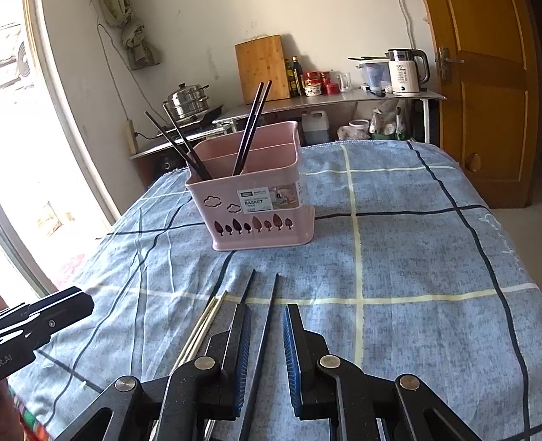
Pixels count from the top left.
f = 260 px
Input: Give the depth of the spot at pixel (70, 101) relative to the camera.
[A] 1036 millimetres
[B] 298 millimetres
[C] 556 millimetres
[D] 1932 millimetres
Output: A
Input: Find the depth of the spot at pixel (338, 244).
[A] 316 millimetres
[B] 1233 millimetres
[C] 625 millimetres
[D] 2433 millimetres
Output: A
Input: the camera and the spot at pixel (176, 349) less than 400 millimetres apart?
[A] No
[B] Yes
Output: B
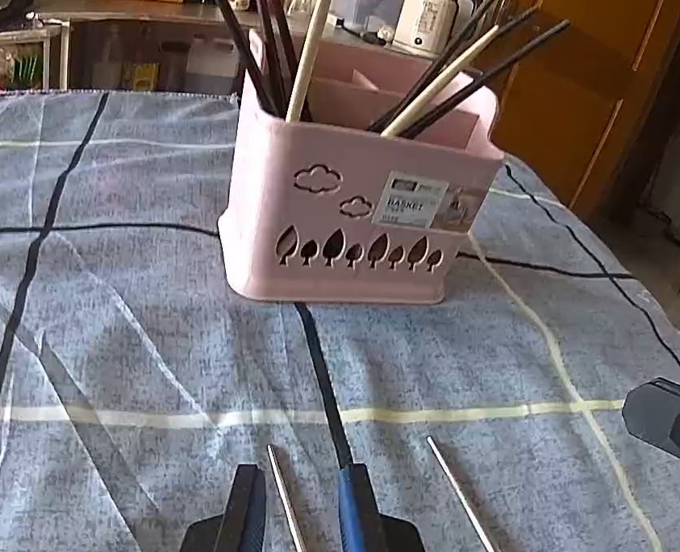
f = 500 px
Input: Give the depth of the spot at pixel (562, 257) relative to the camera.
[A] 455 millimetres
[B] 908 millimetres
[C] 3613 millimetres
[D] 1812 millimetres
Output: A
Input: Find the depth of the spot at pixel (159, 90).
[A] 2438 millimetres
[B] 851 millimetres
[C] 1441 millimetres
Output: C
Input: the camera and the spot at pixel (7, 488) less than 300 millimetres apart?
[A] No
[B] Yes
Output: B
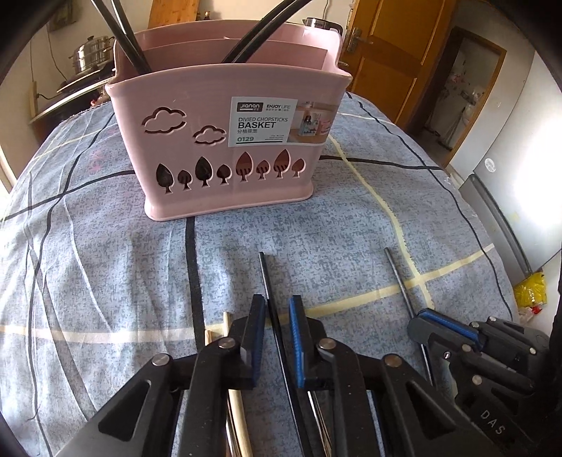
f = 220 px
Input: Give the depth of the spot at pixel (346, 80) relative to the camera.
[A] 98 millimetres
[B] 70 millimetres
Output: A
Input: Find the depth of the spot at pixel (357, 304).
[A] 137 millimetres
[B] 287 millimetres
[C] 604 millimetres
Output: A
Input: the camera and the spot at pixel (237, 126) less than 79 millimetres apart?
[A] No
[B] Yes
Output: A
